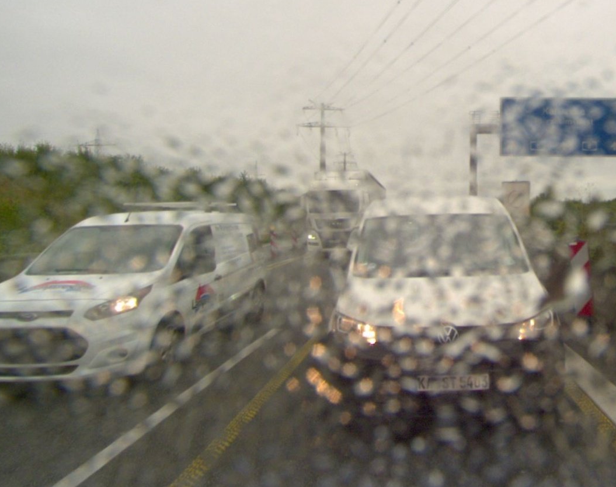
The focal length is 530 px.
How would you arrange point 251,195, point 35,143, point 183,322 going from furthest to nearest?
point 251,195 → point 35,143 → point 183,322

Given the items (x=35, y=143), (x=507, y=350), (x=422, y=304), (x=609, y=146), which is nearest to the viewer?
(x=507, y=350)

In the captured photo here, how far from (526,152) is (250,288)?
32.9 meters

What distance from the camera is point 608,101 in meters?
34.4

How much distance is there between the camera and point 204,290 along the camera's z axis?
6.89 meters

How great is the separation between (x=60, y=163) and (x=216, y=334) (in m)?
35.8

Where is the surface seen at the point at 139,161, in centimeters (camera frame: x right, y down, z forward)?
(-1355, -707, 4941)

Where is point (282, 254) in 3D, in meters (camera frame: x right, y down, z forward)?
(-0.93, 0.54, 28.83)

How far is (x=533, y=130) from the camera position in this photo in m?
35.6

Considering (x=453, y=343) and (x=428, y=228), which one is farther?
(x=428, y=228)

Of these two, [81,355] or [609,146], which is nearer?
[81,355]

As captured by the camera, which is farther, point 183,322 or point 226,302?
point 226,302

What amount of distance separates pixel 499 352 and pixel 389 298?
1.18 meters

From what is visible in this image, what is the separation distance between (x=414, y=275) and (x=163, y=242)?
2.98m

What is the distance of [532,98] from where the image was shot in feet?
117

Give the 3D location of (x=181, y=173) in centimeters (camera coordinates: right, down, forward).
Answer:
(-1199, -726, 5829)

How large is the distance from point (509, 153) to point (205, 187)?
113 feet

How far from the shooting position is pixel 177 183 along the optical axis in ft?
167

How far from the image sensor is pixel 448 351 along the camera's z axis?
3.40 m

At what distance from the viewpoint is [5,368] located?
5.24m

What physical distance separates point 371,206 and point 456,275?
20559 mm

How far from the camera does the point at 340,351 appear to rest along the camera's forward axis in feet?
12.9

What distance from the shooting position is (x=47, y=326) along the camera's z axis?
5.29 metres
